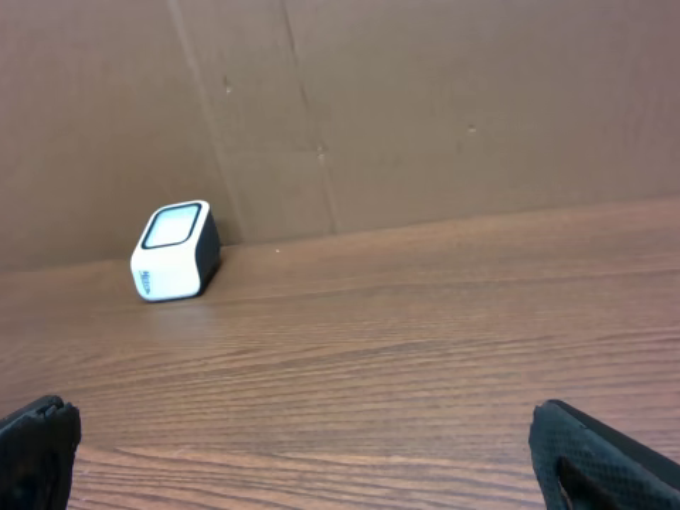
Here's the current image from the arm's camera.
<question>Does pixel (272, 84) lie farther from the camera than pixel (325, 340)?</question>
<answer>yes</answer>
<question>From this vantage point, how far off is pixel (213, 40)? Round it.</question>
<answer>approx. 57 centimetres</answer>
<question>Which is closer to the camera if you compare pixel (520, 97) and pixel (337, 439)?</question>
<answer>pixel (337, 439)</answer>
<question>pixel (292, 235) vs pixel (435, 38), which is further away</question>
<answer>pixel (292, 235)</answer>
